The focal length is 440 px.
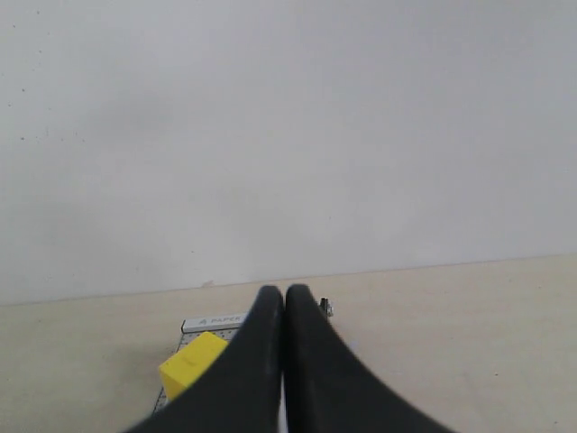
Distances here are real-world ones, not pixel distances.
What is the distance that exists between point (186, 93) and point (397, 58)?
28.2cm

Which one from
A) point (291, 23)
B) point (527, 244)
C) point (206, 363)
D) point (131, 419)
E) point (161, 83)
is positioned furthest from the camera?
point (527, 244)

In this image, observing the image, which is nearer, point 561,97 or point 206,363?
point 206,363

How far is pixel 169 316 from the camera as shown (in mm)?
676

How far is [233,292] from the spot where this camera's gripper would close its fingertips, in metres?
0.60

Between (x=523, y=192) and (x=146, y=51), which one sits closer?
(x=146, y=51)

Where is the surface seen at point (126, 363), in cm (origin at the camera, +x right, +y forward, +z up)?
(-20.6, 58.9, -22.6)

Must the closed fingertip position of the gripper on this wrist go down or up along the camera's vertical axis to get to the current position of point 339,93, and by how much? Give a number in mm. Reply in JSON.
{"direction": "up", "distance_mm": 165}

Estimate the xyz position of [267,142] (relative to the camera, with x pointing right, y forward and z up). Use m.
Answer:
(-0.024, 0.627, 0.069)

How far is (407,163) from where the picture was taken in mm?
624

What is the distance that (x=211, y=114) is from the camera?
61.7 centimetres

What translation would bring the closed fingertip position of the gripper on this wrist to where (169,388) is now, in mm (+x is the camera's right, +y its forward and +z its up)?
(-108, 305, -152)

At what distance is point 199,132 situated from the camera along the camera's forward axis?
0.63 metres

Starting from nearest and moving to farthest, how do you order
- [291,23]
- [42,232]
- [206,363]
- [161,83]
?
[206,363] → [291,23] → [161,83] → [42,232]

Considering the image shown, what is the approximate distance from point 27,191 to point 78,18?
0.920ft

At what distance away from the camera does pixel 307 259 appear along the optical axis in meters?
0.70

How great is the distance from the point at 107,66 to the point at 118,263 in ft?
1.03

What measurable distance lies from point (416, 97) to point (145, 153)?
386 millimetres

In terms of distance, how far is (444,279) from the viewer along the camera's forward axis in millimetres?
653

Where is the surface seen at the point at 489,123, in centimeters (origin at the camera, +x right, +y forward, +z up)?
(27.2, 59.2, 9.0)

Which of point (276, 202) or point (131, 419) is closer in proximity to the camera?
point (131, 419)

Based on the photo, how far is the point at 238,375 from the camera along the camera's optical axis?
0.07m

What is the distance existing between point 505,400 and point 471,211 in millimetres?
270

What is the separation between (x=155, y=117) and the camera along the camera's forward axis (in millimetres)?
625

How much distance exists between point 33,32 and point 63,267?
1.210 ft

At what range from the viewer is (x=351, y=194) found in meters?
0.65

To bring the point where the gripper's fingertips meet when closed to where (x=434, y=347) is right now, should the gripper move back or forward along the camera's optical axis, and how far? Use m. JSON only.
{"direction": "forward", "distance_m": 0.412}
